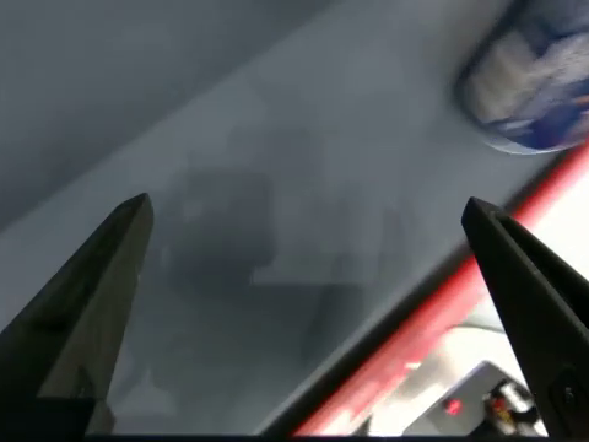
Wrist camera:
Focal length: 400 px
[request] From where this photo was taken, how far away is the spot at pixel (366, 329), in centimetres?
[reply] approximately 16.3 centimetres
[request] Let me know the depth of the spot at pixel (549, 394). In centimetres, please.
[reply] approximately 8.8 centimetres
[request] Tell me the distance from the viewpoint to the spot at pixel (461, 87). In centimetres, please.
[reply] approximately 20.4 centimetres
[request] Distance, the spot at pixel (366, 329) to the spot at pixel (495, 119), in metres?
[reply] approximately 0.114 metres
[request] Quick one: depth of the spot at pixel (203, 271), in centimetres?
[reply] approximately 17.0 centimetres
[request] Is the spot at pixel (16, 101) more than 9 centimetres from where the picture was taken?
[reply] yes
